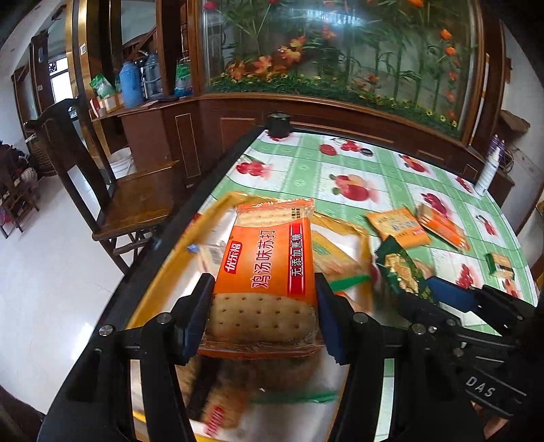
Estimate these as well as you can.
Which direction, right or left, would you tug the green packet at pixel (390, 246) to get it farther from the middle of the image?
Right

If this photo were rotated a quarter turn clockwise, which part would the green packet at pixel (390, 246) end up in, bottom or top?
Bottom

